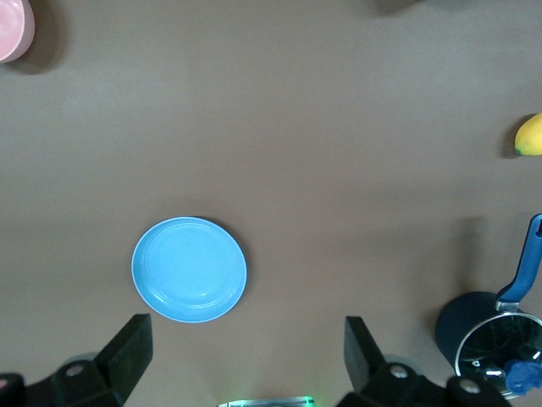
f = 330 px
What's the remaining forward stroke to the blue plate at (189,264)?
411 mm
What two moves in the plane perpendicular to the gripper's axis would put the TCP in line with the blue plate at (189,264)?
left 134 mm, down 95 mm
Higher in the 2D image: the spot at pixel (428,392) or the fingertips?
the fingertips
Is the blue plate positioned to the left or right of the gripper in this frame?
left
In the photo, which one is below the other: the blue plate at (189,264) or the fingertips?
the fingertips
